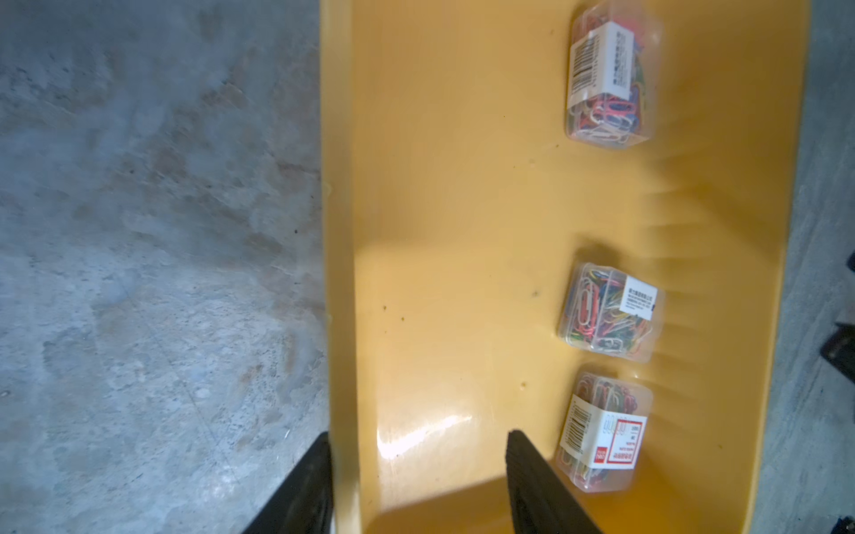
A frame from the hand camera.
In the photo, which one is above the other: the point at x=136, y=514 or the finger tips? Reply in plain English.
In the photo, the finger tips are above the point at x=136, y=514.
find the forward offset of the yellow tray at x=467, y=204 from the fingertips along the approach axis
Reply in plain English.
Measured along the approach axis, the fingertips are short of the yellow tray at x=467, y=204 by 4.2 in.
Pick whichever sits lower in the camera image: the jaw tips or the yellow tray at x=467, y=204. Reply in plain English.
In the camera image, the jaw tips appear lower than the yellow tray at x=467, y=204.
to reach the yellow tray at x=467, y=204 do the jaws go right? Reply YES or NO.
YES
